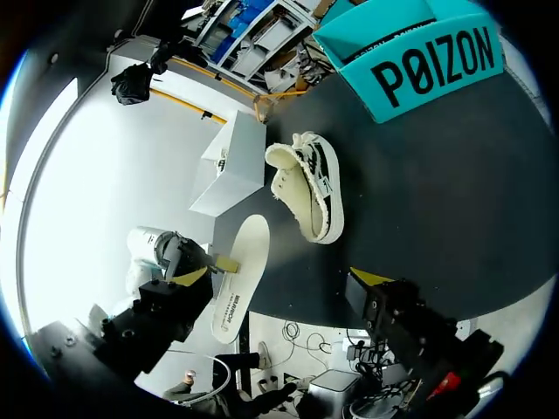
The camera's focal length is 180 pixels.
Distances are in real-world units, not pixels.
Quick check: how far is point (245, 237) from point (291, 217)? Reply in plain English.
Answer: Just about 147mm.
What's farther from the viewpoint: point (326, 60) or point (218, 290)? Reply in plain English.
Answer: I'd go with point (326, 60).
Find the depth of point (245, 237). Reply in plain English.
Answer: Roughly 336mm.
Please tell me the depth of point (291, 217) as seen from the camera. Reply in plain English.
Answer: Around 448mm.
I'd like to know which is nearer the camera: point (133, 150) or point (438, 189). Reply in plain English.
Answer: Point (438, 189), by the look of it.
